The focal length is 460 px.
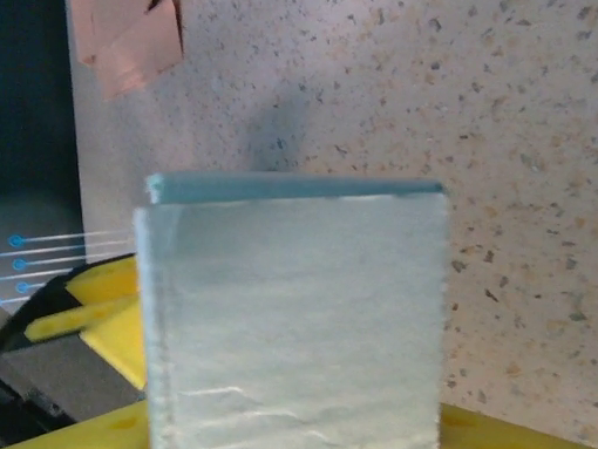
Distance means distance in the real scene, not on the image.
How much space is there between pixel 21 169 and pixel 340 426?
719 millimetres

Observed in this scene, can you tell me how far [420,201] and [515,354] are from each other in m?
0.07

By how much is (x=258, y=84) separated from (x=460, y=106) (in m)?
0.11

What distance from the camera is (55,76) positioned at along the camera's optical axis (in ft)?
2.13

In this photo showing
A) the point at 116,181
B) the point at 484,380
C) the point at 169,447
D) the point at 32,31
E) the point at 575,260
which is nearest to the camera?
the point at 169,447

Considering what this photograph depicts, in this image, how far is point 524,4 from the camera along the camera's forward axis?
0.352 feet

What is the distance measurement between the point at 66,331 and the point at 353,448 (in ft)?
0.49

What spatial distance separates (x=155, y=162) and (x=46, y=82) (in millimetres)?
424

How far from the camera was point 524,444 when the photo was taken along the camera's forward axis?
0.07 metres

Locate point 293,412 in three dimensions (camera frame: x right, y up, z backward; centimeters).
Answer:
(-0.1, -2.5, -6.1)

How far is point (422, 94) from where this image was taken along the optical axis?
0.13 metres

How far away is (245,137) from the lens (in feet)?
0.72

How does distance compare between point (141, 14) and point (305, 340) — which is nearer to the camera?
point (305, 340)

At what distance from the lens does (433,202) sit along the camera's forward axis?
0.06 metres

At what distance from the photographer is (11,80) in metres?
0.62

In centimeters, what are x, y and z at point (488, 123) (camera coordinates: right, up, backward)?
(4.7, 2.5, -11.7)

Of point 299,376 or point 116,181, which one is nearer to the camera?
point 299,376

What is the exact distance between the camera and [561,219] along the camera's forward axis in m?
0.10

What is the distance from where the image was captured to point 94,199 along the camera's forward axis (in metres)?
0.56

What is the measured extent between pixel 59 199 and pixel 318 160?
628 mm

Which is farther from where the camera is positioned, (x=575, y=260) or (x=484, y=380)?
(x=484, y=380)

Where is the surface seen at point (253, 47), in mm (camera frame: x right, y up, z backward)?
(-20, 78, -207)

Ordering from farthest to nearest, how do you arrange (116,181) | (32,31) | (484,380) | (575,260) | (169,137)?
(32,31), (116,181), (169,137), (484,380), (575,260)
